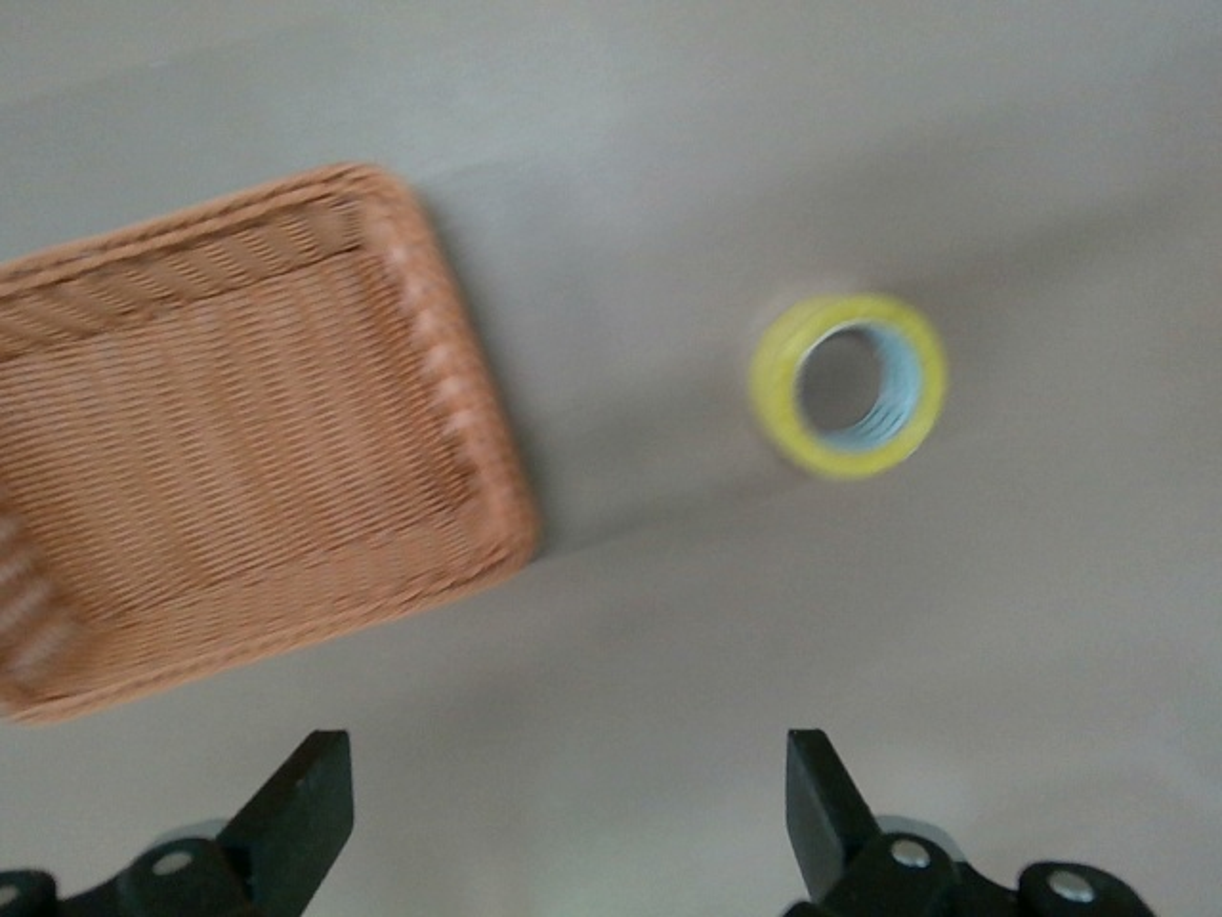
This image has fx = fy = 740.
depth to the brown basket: 46 cm
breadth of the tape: 11 cm
